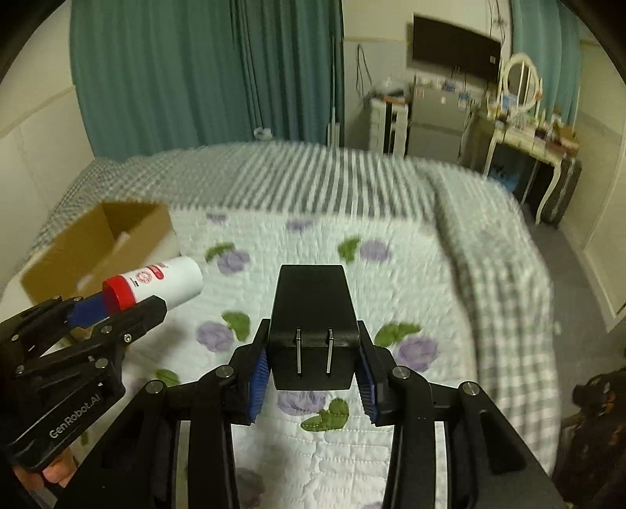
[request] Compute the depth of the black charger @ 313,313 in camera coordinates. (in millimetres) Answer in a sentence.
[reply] From where the picture was taken, the black charger @ 313,313 is about 104 millimetres away.
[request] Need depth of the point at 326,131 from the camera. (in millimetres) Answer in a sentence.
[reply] The estimated depth of the point at 326,131 from the camera is 2005 millimetres.
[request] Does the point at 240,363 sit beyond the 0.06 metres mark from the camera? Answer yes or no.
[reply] yes
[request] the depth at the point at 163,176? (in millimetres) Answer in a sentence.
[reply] The distance between the lens and the point at 163,176 is 482 millimetres.
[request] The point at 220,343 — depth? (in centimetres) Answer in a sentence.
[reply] The point at 220,343 has a depth from the camera of 24.8 centimetres.
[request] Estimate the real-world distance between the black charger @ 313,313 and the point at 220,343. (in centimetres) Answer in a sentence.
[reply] Measured point to point, the black charger @ 313,313 and the point at 220,343 are 19.0 centimetres apart.
